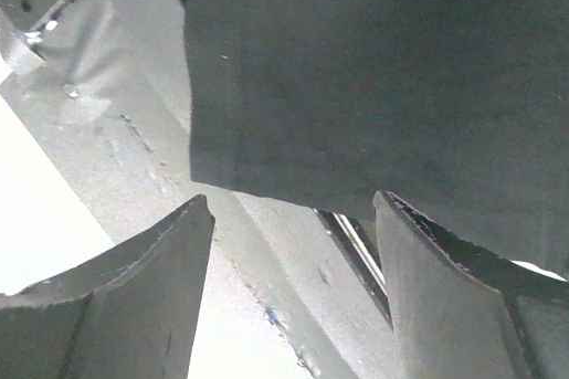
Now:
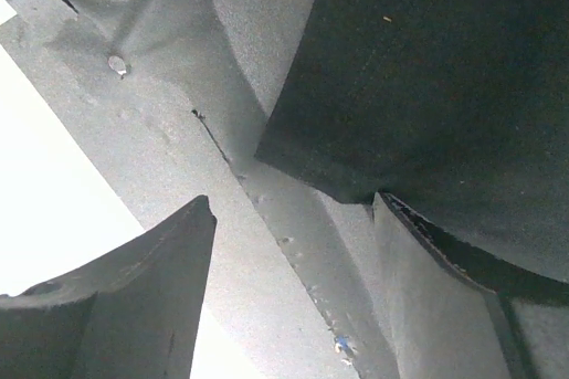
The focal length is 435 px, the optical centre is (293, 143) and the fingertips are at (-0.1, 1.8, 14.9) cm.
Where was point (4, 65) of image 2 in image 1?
[3, 112]
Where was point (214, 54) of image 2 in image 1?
[130, 73]
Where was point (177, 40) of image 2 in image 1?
[105, 66]
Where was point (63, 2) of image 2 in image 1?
[36, 56]
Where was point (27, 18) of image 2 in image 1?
[17, 72]
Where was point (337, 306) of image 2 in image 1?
[258, 276]
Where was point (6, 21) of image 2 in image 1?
[5, 79]
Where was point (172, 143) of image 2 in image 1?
[112, 144]
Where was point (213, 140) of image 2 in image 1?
[138, 137]
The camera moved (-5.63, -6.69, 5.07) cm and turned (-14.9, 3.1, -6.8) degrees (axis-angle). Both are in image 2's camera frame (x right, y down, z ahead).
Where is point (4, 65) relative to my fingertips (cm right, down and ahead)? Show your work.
In image 1: (3, 112)
Lens distortion: small
With the camera's turn undone = (3, 112) rotated by (14.9, -3.1, 6.8) degrees = (-40, -51)
Parallax in y = -51 - 65 = -116 px
Pixels from centre = -51 - 143 = -194 px
Depth = (focal length * move down - pixels from centre * move ahead) / parallax = (435 * (-6.69) - (-194) * 5.07) / (-116) = (-2910.15 - (-983.58)) / (-116) = -1926.57 / (-116) = 16.6 cm
Right of the camera = (x - centre x) * depth / focal length = (4 - 293) * 16.6 / 435 = -11.0 cm
Down from the camera = (y - centre y) * depth / focal length = (65 - 143) * 16.6 / 435 = -3.0 cm
From the fingertips = (right, down, depth) - fingertips = (-11.0, -3.0, 16.6) - (-0.1, 1.8, 14.9) = (-10.9, -4.8, 1.7) cm
Is that point where the fingertips would close? no
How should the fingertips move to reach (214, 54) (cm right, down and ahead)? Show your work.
In image 1: (130, 73)
Lens distortion: small
With the camera's turn undone = (130, 73) rotated by (14.9, -3.1, 6.8) degrees = (104, -77)
Parallax in y = -77 - 54 = -131 px
Pixels from centre = -77 - 143 = -220 px
Depth = (focal length * move down - pixels from centre * move ahead) / parallax = (435 * (-6.69) - (-220) * 5.07) / (-131) = (-2910.15 - (-1115.4)) / (-131) = -1794.75 / (-131) = 13.7 cm
Right of the camera = (x - centre x) * depth / focal length = (214 - 293) * 13.7 / 435 = -2.5 cm
Down from the camera = (y - centre y) * depth / focal length = (54 - 143) * 13.7 / 435 = -2.8 cm
From the fingertips = (right, down, depth) - fingertips = (-2.5, -2.8, 13.7) - (-0.1, 1.8, 14.9) = (-2.4, -4.6, -1.2) cm
Is that point where the fingertips would close? no
